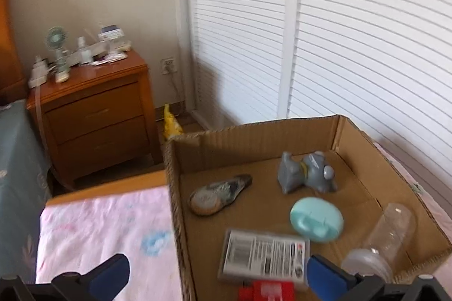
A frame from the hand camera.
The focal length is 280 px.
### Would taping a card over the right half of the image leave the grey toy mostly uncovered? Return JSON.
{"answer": "no"}

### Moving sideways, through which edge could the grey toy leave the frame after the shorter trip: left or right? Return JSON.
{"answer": "right"}

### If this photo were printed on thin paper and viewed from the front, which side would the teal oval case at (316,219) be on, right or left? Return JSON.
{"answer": "right"}

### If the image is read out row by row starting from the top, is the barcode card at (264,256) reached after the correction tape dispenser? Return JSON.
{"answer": "yes"}

